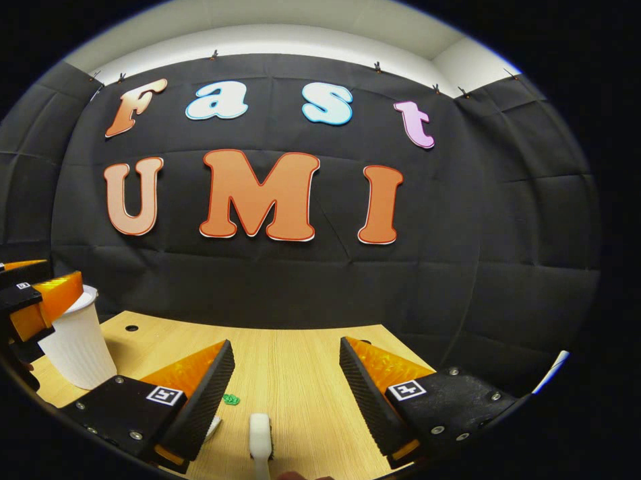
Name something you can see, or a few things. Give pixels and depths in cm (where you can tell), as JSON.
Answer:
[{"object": "bin", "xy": [78, 347]}, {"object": "broom", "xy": [260, 439]}, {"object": "bench", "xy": [291, 374], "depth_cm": 43.2}]

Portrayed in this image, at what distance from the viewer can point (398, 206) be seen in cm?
73.2

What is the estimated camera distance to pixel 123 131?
454mm

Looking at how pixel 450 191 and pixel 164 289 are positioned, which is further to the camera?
pixel 450 191

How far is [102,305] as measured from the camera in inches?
17.77

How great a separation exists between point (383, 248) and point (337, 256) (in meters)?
0.171

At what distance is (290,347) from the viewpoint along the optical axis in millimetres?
569

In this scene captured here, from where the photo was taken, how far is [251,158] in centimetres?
60.2

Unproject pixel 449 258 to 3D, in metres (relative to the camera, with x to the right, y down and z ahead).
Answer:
(0.552, 0.080, 0.788)

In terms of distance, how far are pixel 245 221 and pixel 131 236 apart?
408 mm

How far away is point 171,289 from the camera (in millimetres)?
573

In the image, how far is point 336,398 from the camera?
0.348 meters

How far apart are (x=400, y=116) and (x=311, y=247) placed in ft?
2.390

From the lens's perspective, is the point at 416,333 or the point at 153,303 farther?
the point at 416,333

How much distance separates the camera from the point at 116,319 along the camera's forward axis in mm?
451

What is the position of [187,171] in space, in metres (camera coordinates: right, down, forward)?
(-0.409, -0.256, 0.556)

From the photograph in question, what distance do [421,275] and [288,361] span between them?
591 millimetres
